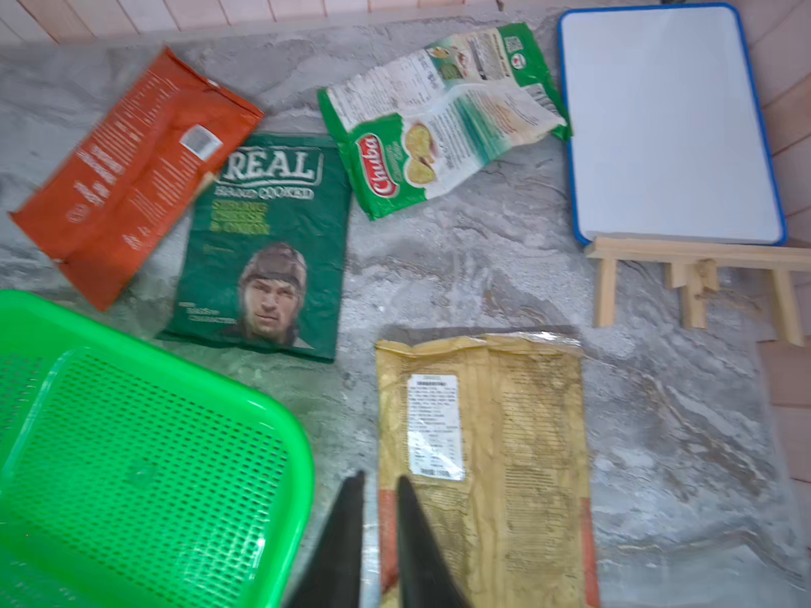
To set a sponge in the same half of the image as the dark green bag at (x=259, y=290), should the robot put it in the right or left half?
left

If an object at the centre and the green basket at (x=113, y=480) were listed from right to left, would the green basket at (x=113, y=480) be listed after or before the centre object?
after

